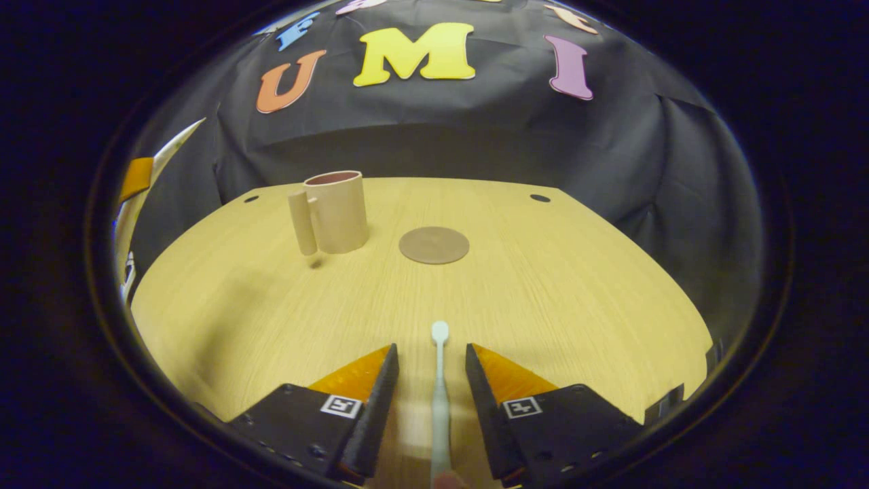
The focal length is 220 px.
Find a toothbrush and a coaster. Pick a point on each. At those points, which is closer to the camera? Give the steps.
Toothbrush: at (440, 393), depth ~ 11.2 cm
Coaster: at (434, 245), depth ~ 28.2 cm
Depths: 11.2 < 28.2
Answer: toothbrush
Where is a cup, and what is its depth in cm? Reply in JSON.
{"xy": [333, 210], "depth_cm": 22.9}
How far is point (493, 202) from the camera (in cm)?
43.3
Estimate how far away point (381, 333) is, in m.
0.16
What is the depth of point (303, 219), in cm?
20.2
